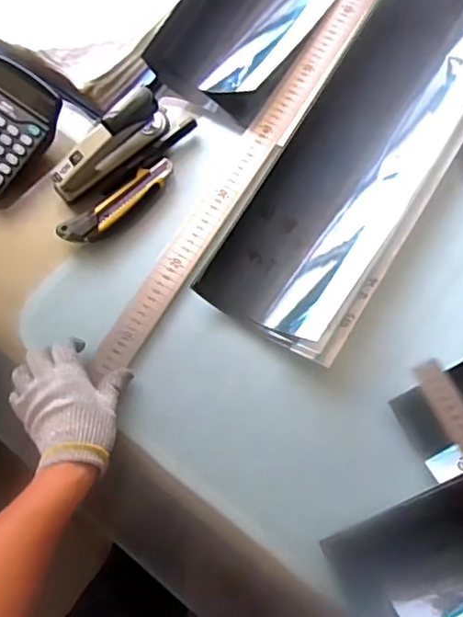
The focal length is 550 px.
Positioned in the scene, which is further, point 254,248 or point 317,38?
point 317,38

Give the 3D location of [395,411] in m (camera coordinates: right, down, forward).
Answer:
(0.165, 0.104, 0.555)

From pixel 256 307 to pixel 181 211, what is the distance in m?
0.147

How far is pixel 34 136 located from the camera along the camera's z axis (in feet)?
2.148

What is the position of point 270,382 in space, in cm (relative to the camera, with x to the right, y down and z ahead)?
(4.1, 7.8, 57.7)

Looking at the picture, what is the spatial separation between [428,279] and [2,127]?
20.34 inches

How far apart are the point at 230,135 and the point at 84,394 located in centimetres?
35.5

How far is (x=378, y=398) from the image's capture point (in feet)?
1.854

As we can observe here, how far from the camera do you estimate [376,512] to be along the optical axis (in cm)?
53.0

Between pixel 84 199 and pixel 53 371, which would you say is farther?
pixel 84 199

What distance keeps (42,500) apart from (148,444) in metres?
0.132

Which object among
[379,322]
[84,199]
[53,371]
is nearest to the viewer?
[53,371]

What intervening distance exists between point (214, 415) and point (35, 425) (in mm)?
176

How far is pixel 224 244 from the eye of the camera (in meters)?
0.617

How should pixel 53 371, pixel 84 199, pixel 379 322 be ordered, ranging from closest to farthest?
1. pixel 53 371
2. pixel 379 322
3. pixel 84 199

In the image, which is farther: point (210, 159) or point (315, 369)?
point (210, 159)

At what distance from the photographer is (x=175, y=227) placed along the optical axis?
25.13 inches

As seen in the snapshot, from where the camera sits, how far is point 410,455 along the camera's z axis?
543 millimetres

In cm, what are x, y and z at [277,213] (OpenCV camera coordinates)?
(5.2, -10.5, 63.3)

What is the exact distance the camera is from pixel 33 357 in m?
0.540

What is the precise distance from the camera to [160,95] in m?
0.692

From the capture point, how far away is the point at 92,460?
0.491 m

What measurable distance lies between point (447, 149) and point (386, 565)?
1.477ft
